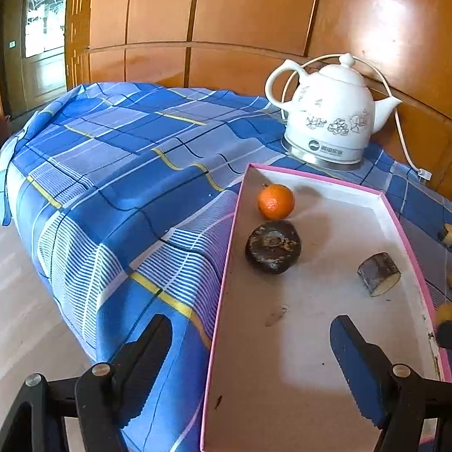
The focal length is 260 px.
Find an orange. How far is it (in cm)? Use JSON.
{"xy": [274, 201], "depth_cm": 25.3}
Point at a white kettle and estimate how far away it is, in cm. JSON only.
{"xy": [334, 117], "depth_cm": 33.5}
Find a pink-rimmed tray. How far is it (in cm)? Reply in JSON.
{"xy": [278, 406], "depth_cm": 14.7}
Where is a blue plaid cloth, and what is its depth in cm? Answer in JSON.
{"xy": [119, 184], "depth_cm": 27.8}
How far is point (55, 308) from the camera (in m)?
0.68
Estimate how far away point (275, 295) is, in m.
0.21
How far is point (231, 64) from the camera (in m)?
0.57
